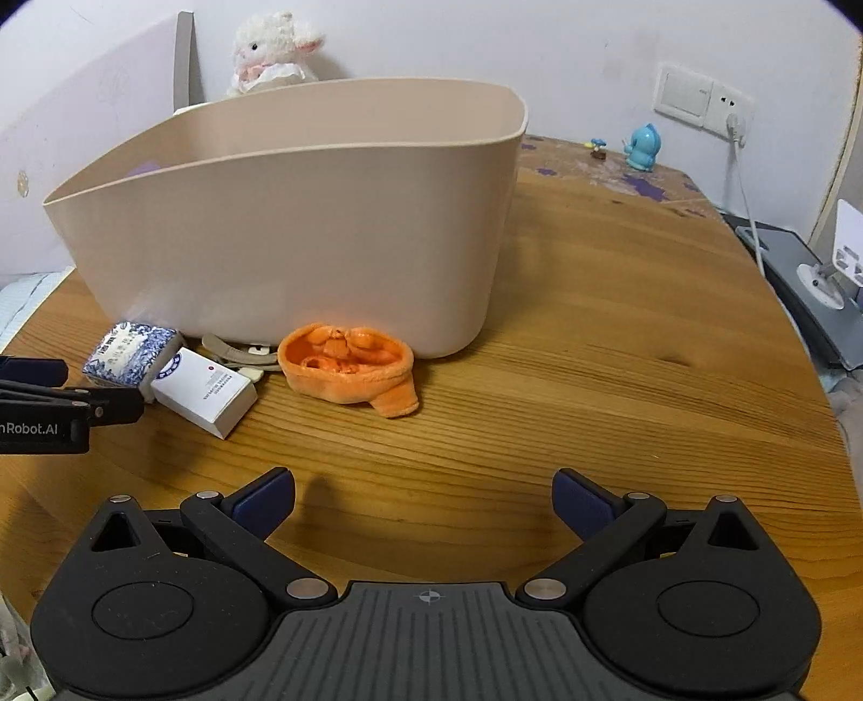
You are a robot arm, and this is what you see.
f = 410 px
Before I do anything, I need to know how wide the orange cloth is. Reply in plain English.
roughly 0.036 m
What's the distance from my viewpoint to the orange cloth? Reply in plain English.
About 0.188 m.
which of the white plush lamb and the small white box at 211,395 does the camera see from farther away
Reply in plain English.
Probably the white plush lamb.
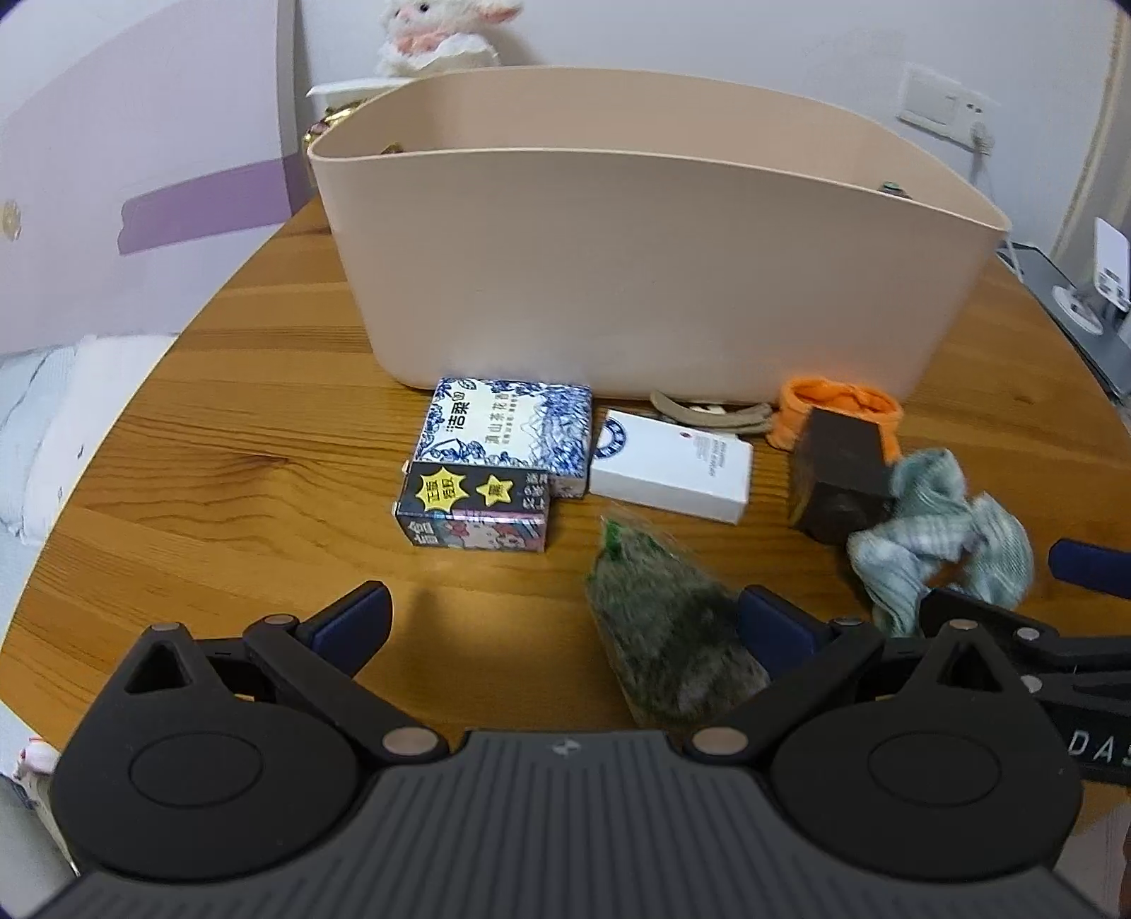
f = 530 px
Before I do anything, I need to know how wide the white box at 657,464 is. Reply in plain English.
roughly 0.034 m
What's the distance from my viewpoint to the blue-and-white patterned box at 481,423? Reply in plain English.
About 0.199 m.
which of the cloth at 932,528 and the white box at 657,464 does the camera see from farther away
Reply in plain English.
Probably the white box.
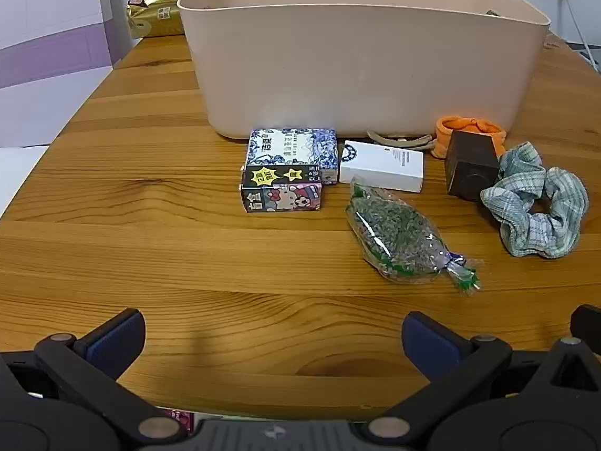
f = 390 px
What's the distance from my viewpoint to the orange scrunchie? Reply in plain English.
About 0.280 m.
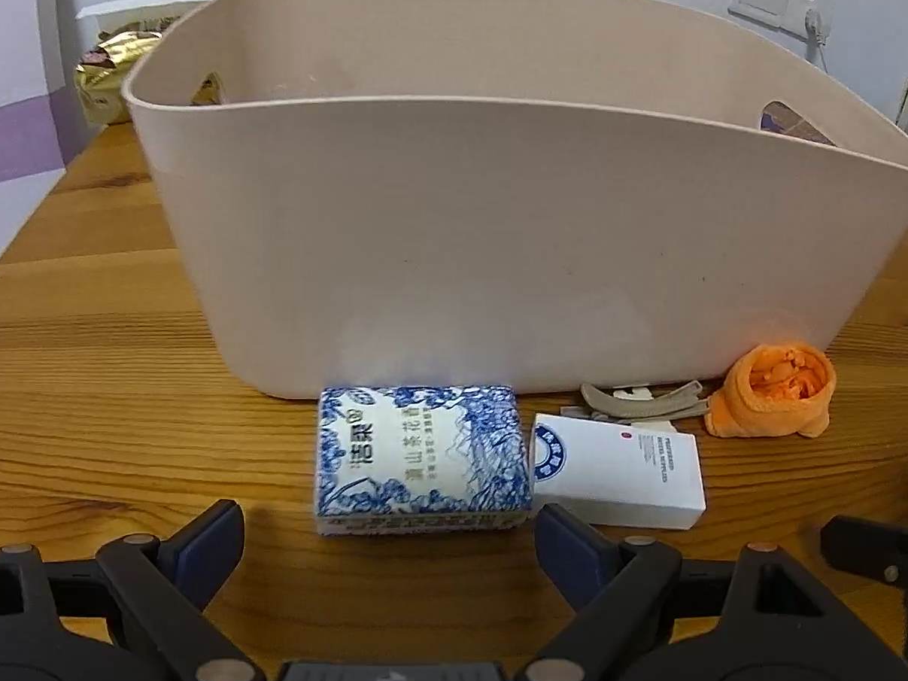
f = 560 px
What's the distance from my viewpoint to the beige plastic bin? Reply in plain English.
About 0.122 m.
